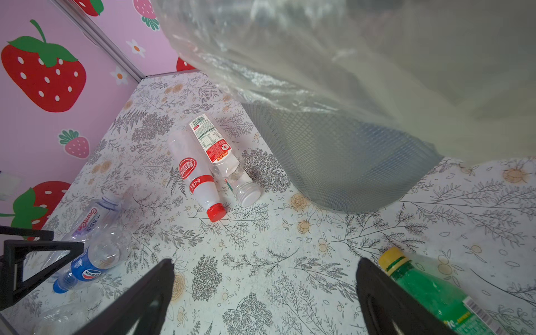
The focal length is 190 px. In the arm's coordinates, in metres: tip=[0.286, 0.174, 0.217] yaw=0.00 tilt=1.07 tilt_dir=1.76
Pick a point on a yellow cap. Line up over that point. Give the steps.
Yellow cap: pixel (392, 259)
Spot straight below the gripper: (310, 283)
Offset right in the picture ≈ 0.101 m
Offset up in the picture ≈ 0.020 m
Picture right, in the arm's axes = (cos(yaw), sin(yaw)) = (cos(0.00), sin(0.00)) = (1.000, 0.000)
Picture up, in the arm's axes = (-sin(yaw), cos(yaw)) = (0.000, 1.000)
Move = offset right × picture right + offset up × picture up = 0.101 × (1.000, 0.000) + 0.020 × (0.000, 1.000) = (0.101, 0.020) m
Target = tip + move = (0.286, 0.174) + (0.101, 0.020) = (0.387, 0.194) m
Distance to move = √(0.101² + 0.020²) = 0.103 m
Lined up before moving (within 0.02 m)? 0.103 ≥ 0.02, so no
